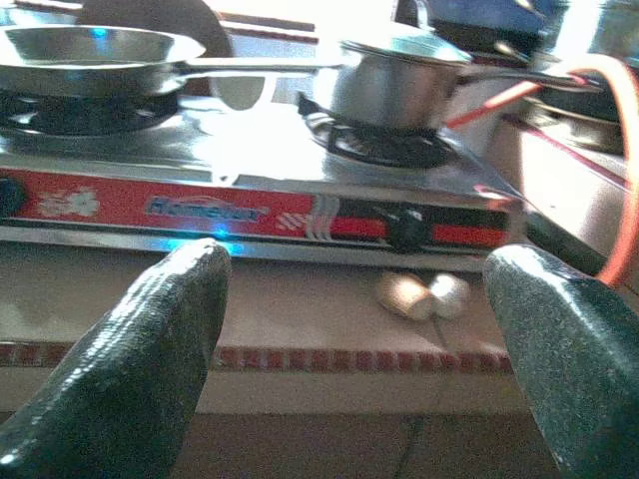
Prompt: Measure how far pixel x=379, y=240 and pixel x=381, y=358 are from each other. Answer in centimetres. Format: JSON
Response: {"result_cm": 11.9}

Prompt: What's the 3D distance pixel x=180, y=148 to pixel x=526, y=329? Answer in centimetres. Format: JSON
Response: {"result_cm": 41.5}

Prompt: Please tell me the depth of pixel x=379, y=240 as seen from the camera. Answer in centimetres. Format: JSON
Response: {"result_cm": 41.3}

